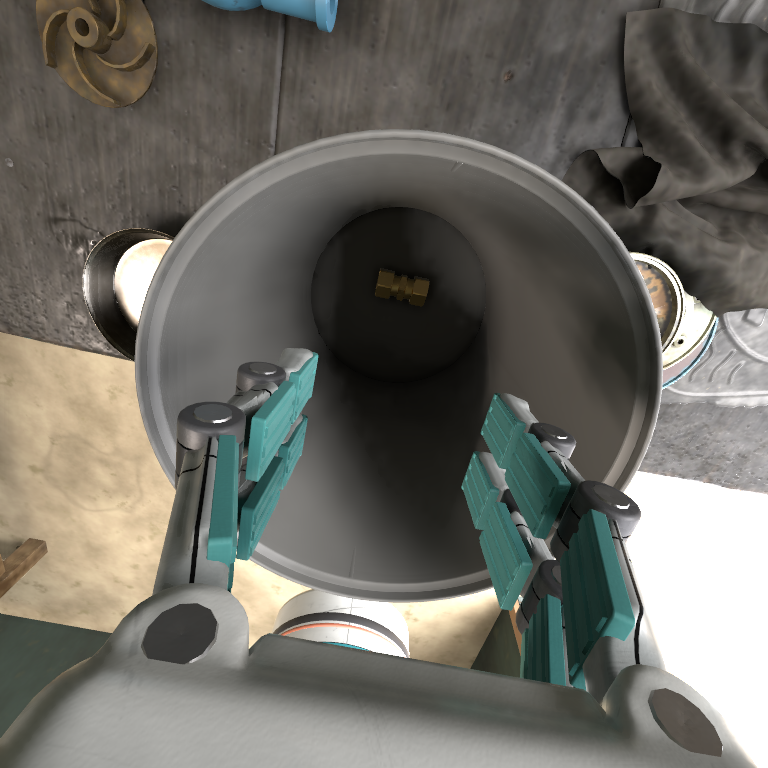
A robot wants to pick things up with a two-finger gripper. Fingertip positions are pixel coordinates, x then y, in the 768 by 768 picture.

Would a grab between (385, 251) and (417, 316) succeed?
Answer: No

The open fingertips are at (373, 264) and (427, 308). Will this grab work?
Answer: Yes

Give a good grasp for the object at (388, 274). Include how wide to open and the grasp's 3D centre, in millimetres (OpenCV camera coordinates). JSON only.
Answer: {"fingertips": [[363, 278], [440, 292]], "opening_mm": 83, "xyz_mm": [19, -105, 408]}

